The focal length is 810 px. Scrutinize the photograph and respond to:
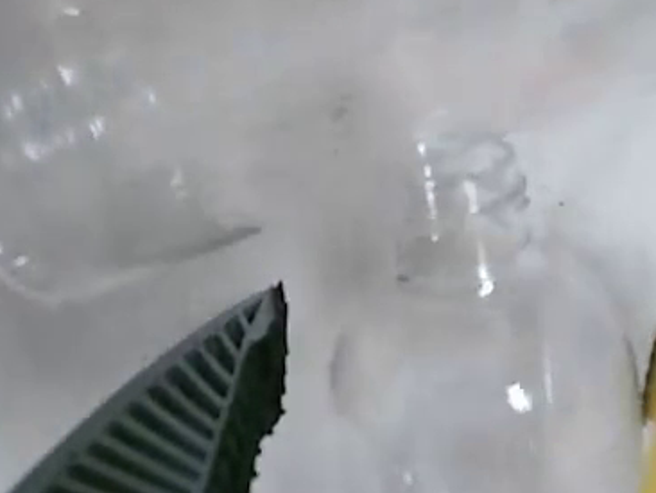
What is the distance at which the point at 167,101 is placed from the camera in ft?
0.452

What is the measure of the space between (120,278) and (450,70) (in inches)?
2.75

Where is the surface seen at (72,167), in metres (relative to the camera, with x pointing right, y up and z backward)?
(-0.045, 0.014, -0.143)

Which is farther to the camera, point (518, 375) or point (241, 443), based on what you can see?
point (518, 375)

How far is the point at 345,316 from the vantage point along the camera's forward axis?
0.152 metres

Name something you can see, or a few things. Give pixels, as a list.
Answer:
- clear bottle (492, 440)

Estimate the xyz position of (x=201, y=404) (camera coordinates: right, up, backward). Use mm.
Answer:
(-16, -20, -106)

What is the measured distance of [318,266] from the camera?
0.488 feet

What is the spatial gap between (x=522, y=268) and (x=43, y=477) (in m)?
0.089

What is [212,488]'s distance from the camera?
97mm

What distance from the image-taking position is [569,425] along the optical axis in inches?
6.18

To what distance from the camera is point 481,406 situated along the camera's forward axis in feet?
0.515

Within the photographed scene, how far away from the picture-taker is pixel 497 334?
0.498ft

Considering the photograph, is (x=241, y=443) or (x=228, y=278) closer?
(x=241, y=443)

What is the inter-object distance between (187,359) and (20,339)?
0.054m

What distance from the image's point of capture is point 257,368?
11.7 cm

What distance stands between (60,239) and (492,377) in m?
0.084
